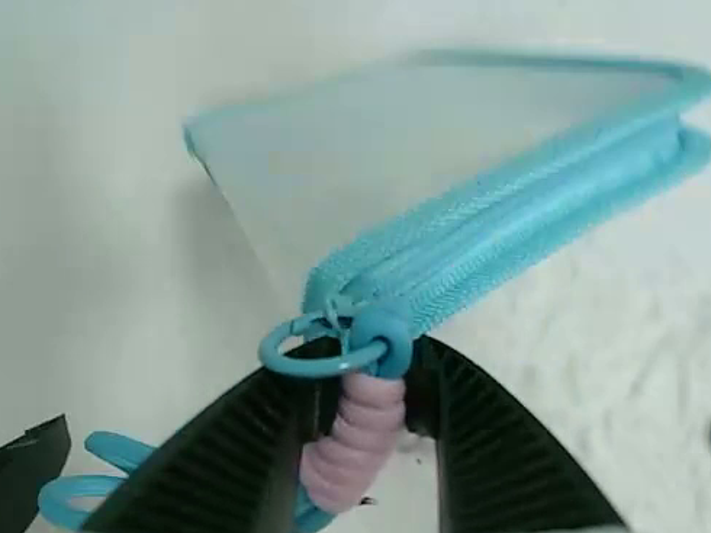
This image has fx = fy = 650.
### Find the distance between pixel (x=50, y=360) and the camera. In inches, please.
About 15.1 in

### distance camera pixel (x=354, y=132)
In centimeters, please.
About 32.9 cm

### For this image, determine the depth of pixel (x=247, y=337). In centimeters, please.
About 34.1 cm

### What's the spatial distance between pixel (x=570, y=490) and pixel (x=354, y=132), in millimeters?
About 261 mm

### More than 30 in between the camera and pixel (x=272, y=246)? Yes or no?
No

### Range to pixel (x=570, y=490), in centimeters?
About 8.8 cm

